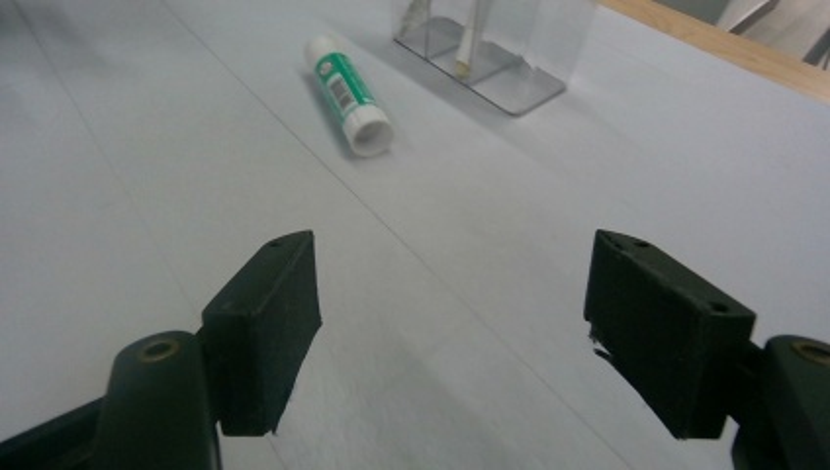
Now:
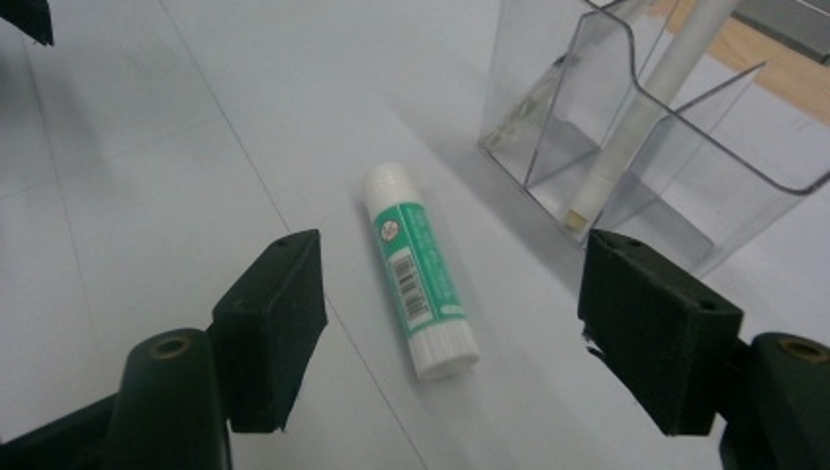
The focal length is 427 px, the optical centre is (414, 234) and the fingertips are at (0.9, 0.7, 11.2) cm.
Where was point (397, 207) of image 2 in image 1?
[329, 55]
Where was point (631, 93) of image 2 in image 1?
out of view
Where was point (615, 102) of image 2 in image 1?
out of view
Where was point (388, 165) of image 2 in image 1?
[321, 36]
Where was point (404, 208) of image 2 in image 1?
[335, 55]
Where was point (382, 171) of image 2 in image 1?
[317, 38]
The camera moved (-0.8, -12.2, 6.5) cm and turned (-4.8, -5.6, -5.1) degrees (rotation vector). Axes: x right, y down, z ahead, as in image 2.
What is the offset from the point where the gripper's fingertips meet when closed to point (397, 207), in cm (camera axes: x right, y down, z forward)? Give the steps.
Same point in image 1: (329, 55)
Lens distortion: small
Corrected for the turn = (329, 55) rotated by (4.8, 5.6, 5.1) degrees = (387, 9)
Shift in y = 9 − 207 = -198 px
Pixels from centre = 9 − 234 = -225 px
Depth = (focal length × move down − pixels from centre × move ahead) / shift = (427 × (-12.2) − (-225) × 6.5) / (-198) = (-5209.4 − (-1462.5)) / (-198) = -3746.9 / (-198) = 18.9 cm
Right of the camera = (x − centre x) × depth / focal length = (397 − 414) × 18.9 / 427 = -0.8 cm
Down from the camera = (y − centre y) × depth / focal length = (207 − 234) × 18.9 / 427 = -1.2 cm
Offset = (right, down, depth) − fingertips = (-0.8, -1.2, 18.9) − (0.9, 0.7, 11.2) = (-1.7, -1.9, 7.7) cm
Would closing now pinch that exact spot? no
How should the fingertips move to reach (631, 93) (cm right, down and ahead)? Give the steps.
Same point in image 1: out of view, so can't triangulate
Depth by eye ≈ 14.0 cm
Right of the camera = (x − centre x) × depth / focal length = (631 − 414) × 14.0 / 427 = 7.1 cm
Down from the camera = (y − centre y) × depth / focal length = (93 − 234) × 14.0 / 427 = -4.6 cm
Offset = (right, down, depth) − fingertips = (7.1, -4.6, 14.0) − (0.9, 0.7, 11.2) = (6.2, -5.3, 2.8) cm
Would closing now pinch that exact spot? no
